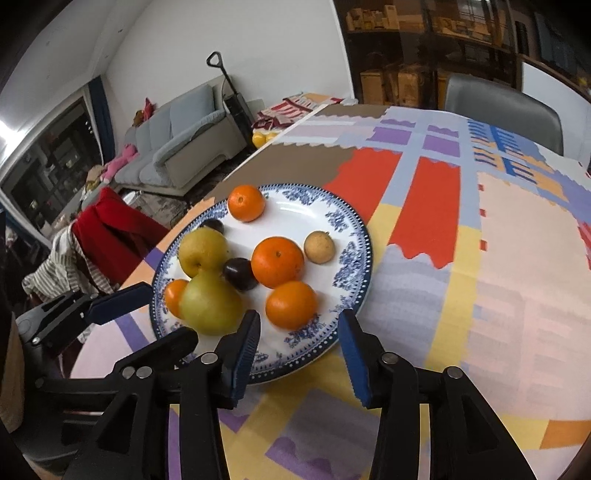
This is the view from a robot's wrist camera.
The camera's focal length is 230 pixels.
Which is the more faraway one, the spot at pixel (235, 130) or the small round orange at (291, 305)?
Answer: It would be the spot at pixel (235, 130).
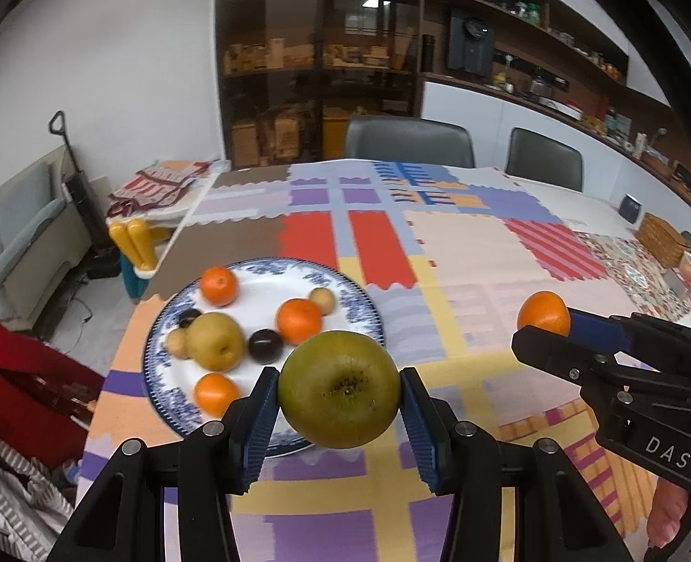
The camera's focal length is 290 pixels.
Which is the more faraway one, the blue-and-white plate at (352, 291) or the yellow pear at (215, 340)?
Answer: It would be the blue-and-white plate.
